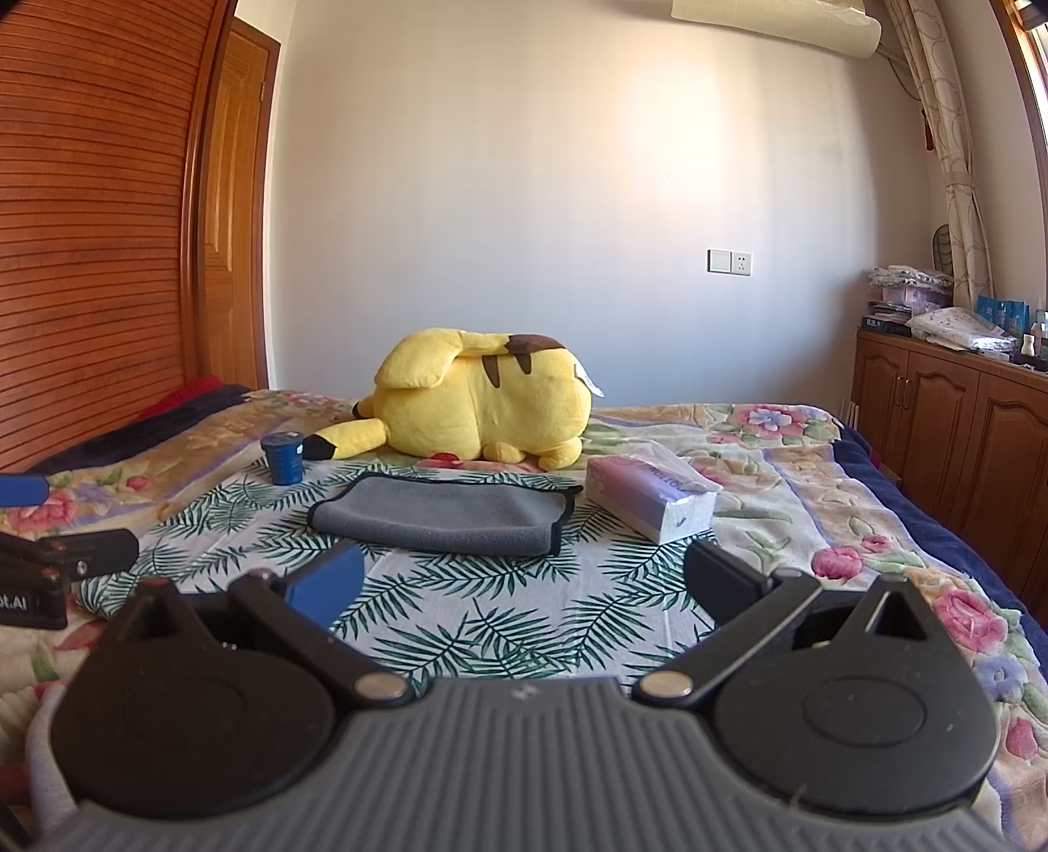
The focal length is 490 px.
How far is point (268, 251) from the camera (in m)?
1.807
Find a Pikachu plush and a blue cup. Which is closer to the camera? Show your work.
Pikachu plush: pixel (500, 398), depth ≈ 79.8 cm
Blue cup: pixel (281, 447), depth ≈ 61.4 cm
Comparison: 61.4 < 79.8
Answer: blue cup
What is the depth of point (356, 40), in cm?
149.7
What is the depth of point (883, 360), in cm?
138.4
